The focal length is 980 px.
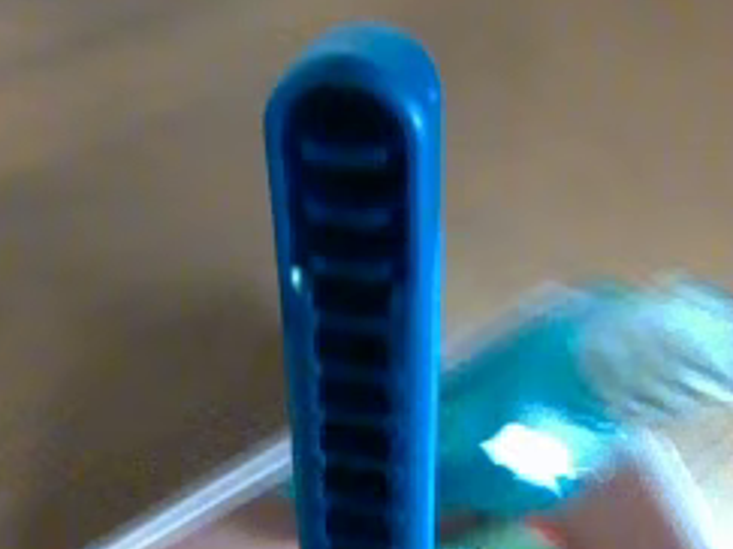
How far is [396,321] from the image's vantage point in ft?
0.220

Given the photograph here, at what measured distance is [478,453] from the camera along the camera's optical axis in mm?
264

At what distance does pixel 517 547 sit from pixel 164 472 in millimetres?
130

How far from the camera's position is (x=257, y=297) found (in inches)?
14.98

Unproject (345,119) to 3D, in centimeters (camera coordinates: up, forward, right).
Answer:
(1.0, 6.1, -0.1)

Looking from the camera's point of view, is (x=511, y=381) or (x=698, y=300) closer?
(x=698, y=300)

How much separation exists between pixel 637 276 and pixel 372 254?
1.427 feet

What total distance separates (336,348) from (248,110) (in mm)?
350

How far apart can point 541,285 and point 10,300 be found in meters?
0.230

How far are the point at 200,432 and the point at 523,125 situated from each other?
226 mm

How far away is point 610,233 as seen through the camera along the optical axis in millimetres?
479

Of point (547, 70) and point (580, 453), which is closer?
point (580, 453)

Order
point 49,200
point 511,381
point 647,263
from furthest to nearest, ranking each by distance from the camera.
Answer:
point 647,263, point 49,200, point 511,381

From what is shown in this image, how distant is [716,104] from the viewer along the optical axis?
55.3 centimetres

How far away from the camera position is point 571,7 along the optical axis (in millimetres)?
524

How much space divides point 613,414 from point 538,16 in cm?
31.2

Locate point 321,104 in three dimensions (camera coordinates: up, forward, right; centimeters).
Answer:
(1.0, 6.0, -0.3)

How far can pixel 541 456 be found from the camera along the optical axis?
0.255 m

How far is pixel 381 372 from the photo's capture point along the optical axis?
69 millimetres

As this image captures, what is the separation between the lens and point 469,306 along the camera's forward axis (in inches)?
16.76

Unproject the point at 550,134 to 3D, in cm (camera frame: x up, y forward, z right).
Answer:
(6.9, 48.4, 9.1)

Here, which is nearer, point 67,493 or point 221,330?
point 67,493

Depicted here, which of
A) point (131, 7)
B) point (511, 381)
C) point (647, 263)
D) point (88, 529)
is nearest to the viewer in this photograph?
point (511, 381)
